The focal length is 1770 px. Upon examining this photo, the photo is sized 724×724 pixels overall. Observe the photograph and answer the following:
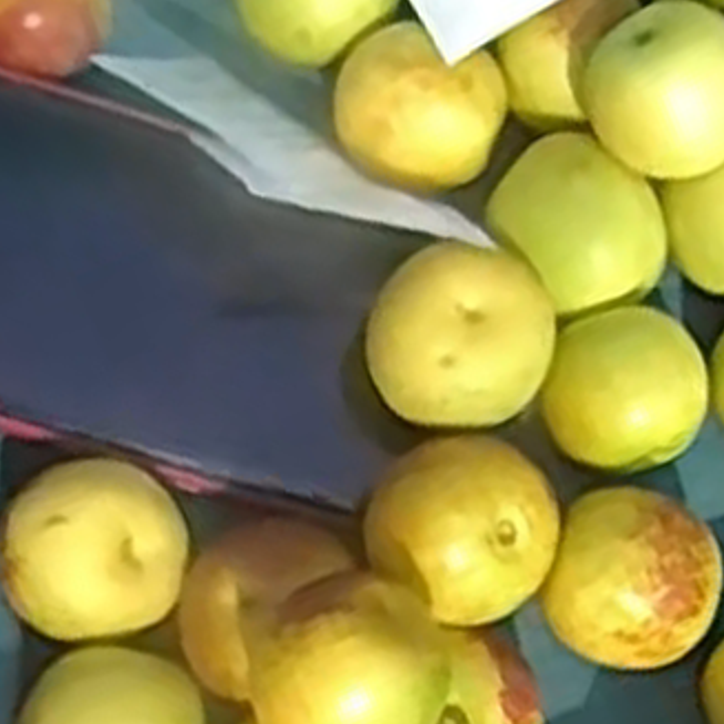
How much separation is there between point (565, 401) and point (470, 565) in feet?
0.14

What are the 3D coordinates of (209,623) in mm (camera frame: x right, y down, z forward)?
(-30, 52, 350)

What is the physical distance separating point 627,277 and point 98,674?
137 millimetres

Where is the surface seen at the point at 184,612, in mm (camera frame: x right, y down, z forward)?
(-36, 51, 358)

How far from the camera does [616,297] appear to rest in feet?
1.23

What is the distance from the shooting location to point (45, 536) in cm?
34.8

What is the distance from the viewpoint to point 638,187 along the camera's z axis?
0.37 metres

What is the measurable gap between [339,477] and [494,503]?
0.05 metres

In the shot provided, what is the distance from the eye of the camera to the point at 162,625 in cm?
36.6

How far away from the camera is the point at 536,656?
1.222 ft

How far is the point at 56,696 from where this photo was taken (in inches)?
13.67

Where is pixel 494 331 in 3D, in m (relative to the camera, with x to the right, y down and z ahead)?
(0.027, -0.006, 0.356)

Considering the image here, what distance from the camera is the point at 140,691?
348 millimetres

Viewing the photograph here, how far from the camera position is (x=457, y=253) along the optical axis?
0.36 m

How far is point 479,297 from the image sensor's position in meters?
0.35
